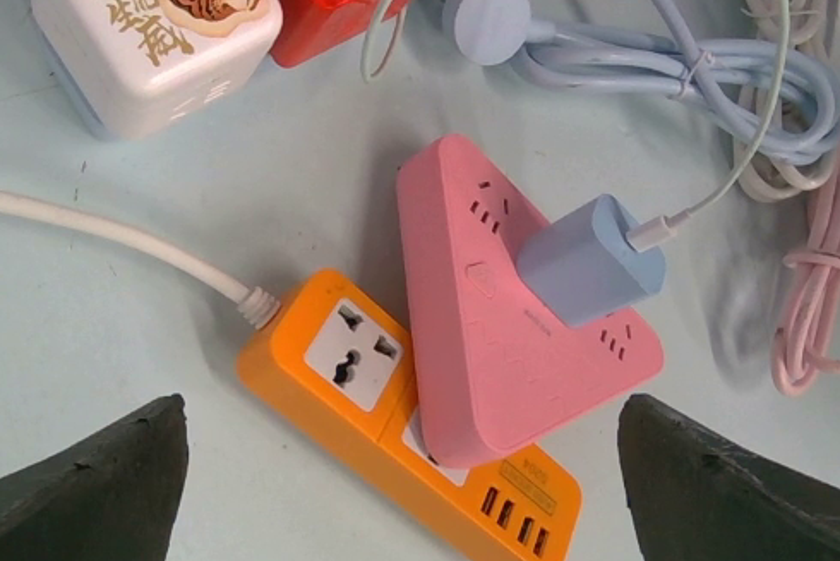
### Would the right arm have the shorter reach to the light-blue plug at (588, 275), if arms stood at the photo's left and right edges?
yes

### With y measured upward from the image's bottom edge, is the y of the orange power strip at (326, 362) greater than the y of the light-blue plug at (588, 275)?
no

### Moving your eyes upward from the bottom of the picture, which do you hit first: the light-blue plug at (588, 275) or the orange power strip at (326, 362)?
the orange power strip

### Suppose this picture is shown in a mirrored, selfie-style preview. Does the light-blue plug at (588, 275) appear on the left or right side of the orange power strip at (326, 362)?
left

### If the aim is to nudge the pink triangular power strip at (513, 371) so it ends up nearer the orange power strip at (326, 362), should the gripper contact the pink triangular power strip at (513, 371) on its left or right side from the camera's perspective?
right

